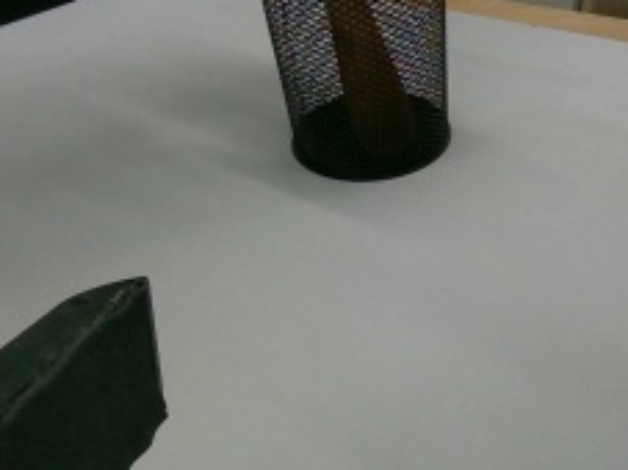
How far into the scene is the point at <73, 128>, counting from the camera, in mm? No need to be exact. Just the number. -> 377
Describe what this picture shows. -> A black mesh cup with a brown object inside stands on a pale flat surface, with a dark gripper finger at the lower left.
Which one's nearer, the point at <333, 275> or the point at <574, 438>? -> point at <574, 438>
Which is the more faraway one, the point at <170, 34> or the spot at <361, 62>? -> point at <170, 34>
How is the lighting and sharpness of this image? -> Dim and slightly blurry
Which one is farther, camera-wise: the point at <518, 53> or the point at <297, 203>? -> point at <518, 53>
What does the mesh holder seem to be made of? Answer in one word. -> Metal
